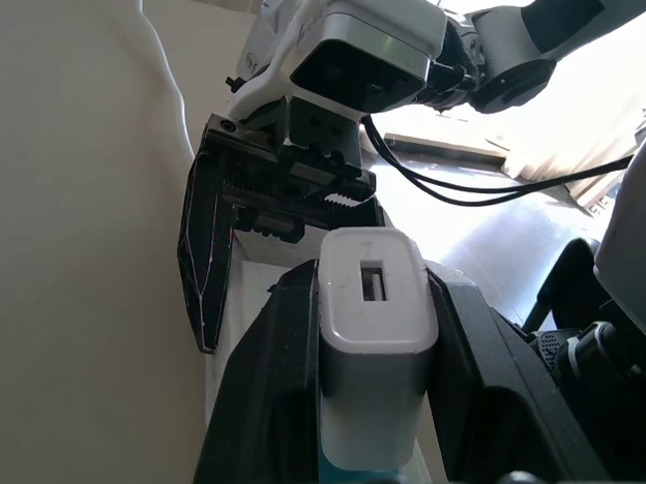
Of point column 313, row 19 and point column 548, row 54, the one farther from the camera is point column 548, row 54.
Comparing point column 570, row 360 and point column 477, row 365, the more distant object is point column 570, row 360.
A straight line from point column 301, row 212 to point column 505, row 43 would be 224 mm long.
